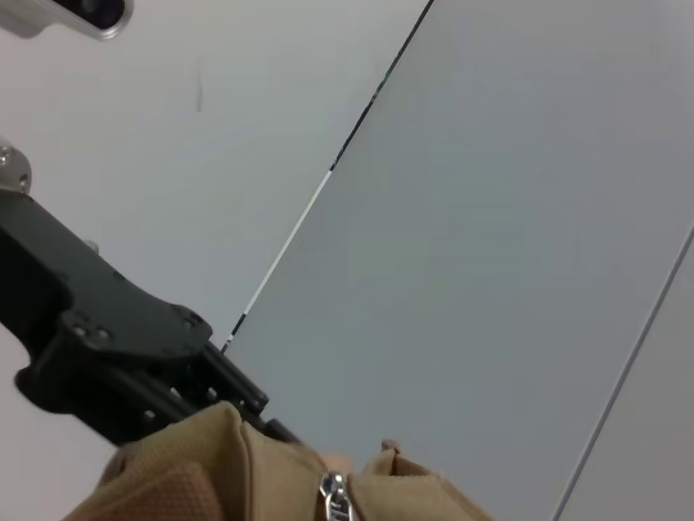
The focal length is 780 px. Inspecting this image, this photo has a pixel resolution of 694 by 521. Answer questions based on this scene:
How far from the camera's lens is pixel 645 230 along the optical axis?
22.54 inches

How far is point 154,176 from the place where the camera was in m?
0.73

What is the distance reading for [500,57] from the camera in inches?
30.28

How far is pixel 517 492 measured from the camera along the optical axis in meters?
0.53

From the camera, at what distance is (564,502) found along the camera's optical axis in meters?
0.51

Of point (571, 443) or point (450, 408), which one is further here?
point (450, 408)

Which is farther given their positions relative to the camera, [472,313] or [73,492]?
[73,492]

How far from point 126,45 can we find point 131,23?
0.02 meters

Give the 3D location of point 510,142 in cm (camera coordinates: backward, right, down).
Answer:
(-70.1, 14.8, -10.7)

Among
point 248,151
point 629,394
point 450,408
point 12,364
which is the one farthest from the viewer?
point 248,151

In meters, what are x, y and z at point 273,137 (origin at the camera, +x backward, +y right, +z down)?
(-0.794, -0.075, -0.126)

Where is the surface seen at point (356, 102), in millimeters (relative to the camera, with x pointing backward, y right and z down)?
(-851, 11, -173)

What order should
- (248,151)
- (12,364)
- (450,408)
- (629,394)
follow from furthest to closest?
(248,151), (12,364), (450,408), (629,394)

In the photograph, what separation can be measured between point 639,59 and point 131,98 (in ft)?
1.45

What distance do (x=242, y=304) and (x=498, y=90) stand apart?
33.4 centimetres

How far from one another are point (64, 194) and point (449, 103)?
37.5 centimetres

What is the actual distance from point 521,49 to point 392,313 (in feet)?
0.95

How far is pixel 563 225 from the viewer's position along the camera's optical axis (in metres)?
0.62

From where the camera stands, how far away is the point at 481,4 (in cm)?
83.2

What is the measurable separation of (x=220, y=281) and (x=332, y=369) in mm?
164

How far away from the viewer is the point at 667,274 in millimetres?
544

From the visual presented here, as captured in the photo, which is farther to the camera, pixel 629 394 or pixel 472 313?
pixel 472 313

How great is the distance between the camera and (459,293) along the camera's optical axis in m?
0.65
